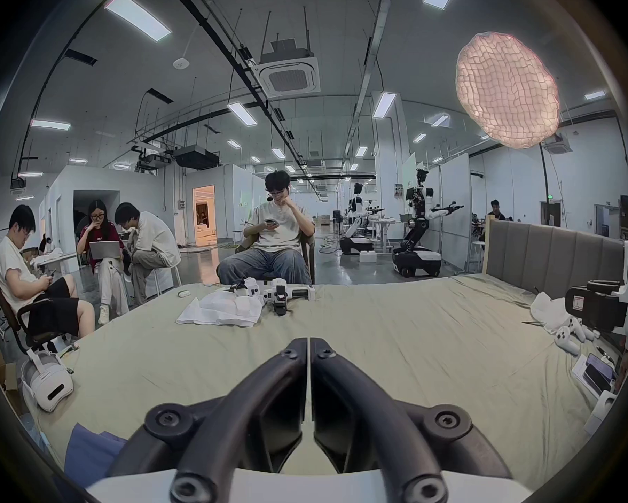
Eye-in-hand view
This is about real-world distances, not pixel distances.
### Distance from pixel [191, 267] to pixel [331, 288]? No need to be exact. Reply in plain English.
Just about 3.9 metres.

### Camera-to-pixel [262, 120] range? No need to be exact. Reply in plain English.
5.5 metres.

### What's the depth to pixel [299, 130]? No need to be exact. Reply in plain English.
6.6 metres from the camera.

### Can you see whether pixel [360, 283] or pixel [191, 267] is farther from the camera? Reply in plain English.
Pixel [191, 267] lies farther out.

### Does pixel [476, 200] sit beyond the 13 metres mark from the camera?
nope

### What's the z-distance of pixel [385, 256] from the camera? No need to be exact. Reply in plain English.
Estimated at 3.9 metres.

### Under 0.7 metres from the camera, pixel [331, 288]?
nope

